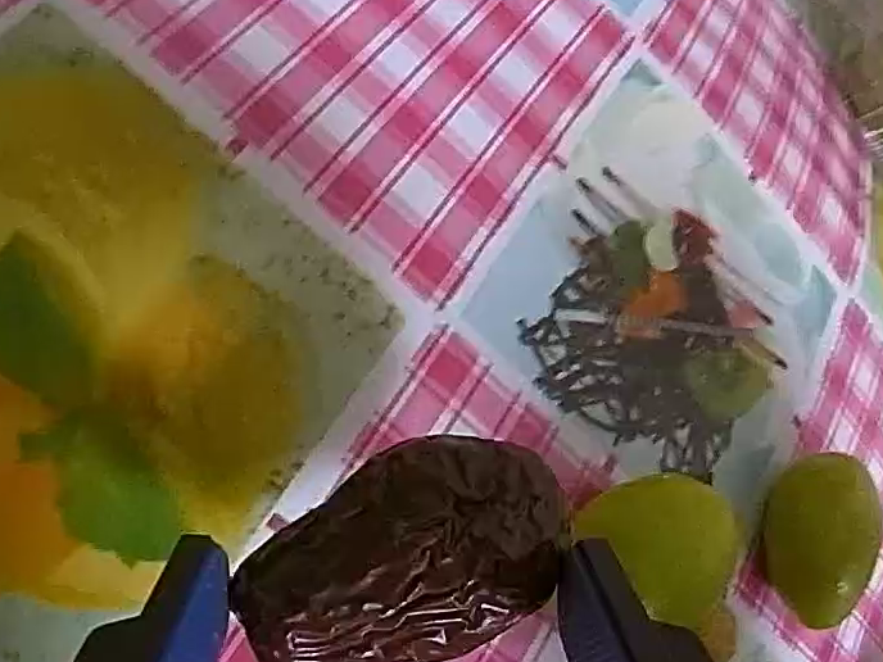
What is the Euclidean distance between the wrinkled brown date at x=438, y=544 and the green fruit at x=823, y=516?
144 millimeters

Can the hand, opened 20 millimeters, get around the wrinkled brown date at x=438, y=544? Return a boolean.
false

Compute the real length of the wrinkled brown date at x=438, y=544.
56 millimeters

